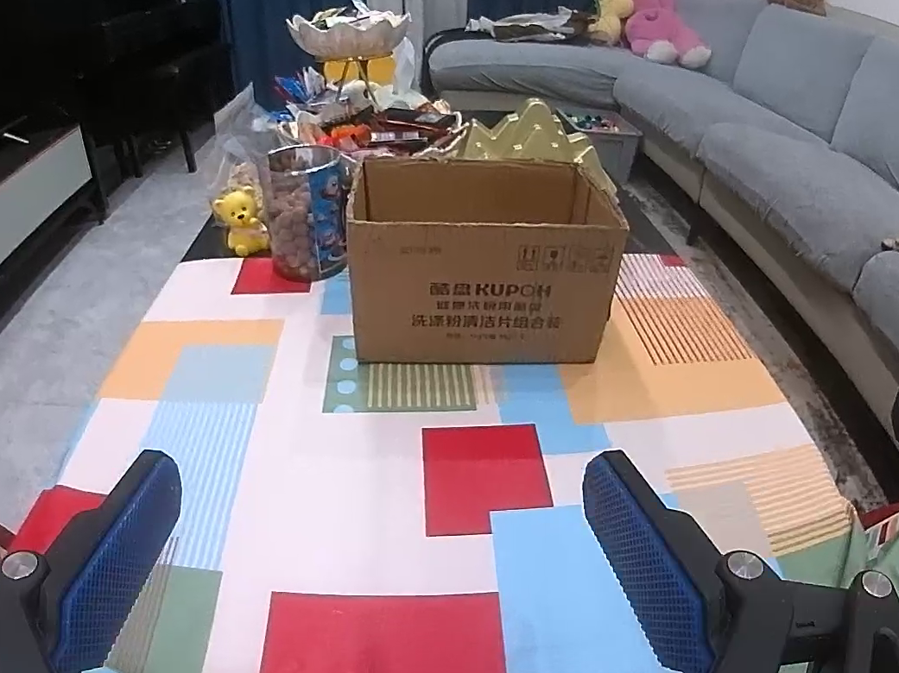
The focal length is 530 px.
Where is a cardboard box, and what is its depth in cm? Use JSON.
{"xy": [471, 261], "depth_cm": 42.8}
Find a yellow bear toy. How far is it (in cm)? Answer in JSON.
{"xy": [237, 210], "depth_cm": 65.6}
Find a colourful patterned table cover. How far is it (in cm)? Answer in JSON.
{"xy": [385, 631], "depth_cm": 29.1}
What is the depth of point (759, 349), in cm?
104.5
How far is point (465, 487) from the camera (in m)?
0.38
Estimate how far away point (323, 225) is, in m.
0.59
